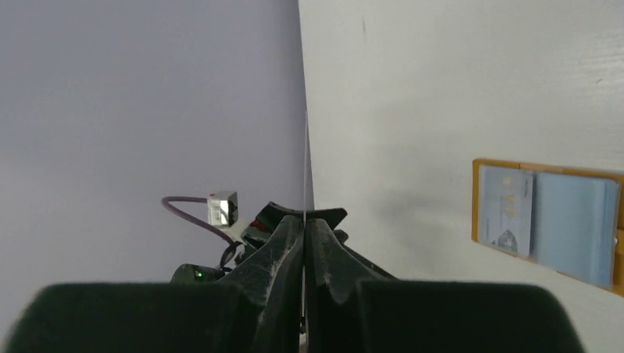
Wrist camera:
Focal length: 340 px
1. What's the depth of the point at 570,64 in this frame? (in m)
0.301m
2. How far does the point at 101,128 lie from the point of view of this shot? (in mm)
710mm
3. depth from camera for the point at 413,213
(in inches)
20.9in
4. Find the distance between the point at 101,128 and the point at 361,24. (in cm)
56.8cm
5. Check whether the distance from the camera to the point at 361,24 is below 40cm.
No
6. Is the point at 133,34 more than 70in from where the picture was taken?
No
